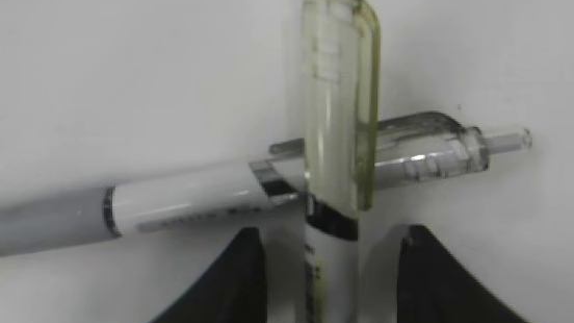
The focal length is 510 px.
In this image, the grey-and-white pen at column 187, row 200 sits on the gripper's left.
